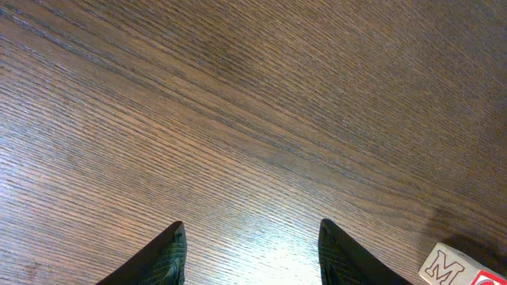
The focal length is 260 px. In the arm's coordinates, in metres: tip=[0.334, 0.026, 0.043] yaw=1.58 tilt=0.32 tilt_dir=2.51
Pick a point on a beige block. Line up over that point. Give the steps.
Beige block: at (449, 268)
Going straight down, the gripper lands at: (233, 183)
Offset right in the image ≈ 0.150 m
Offset up in the image ≈ -0.068 m
Image right, in the arm's axes = (cos(yaw), sin(yaw)) = (cos(1.58), sin(1.58)) = (-0.009, 1.000)
Image up, in the arm's axes = (-sin(yaw), cos(yaw)) = (-1.000, -0.009)
Move = offset right × image right + offset up × image up = 0.150 × (-0.009, 1.000) + (-0.068) × (-1.000, -0.009) = (0.067, 0.151) m
New position = tip + move = (0.334, 0.026) + (0.067, 0.151) = (0.401, 0.177) m
Length of the move = √(0.067² + 0.151²) = 0.165 m
Lined up before the move (within 0.02 m)? 0.165 ≥ 0.02, so no
